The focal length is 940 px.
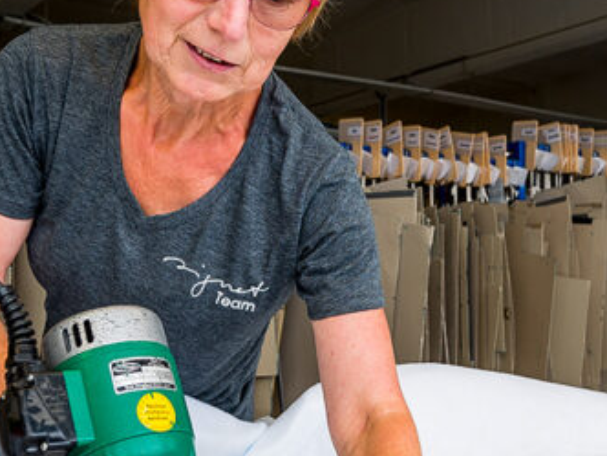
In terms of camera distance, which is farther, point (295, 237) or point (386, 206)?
point (386, 206)

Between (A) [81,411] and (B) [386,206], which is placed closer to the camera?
(A) [81,411]

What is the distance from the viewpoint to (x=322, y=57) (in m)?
8.56

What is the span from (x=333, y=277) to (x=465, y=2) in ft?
20.1

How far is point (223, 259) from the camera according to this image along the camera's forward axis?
1.17 meters

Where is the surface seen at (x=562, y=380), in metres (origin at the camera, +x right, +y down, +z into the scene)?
(0.92, 0.54, 3.24)

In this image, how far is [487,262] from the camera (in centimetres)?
344

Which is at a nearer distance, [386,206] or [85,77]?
[85,77]

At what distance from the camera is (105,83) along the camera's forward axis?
1.18 metres

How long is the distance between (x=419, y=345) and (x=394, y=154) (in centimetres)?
82

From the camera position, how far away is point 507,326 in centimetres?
348

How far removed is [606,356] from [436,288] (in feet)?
2.66

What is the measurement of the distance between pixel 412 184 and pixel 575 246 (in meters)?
0.69

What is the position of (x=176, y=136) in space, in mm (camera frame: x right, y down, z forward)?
(-152, -111, 1171)

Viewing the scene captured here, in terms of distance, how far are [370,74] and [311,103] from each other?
2084 millimetres

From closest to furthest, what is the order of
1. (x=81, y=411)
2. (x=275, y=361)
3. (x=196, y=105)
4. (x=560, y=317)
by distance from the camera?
(x=81, y=411) < (x=196, y=105) < (x=275, y=361) < (x=560, y=317)

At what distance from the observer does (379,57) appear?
302 inches

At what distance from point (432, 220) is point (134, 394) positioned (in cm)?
293

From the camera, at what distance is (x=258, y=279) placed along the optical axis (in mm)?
1182

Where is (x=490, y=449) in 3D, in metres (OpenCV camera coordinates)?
(0.21, 0.25, 1.04)

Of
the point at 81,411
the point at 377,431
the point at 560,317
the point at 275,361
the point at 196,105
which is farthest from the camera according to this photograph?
the point at 560,317

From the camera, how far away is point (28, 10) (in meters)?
5.33

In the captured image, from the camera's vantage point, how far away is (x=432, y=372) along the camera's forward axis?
112 centimetres
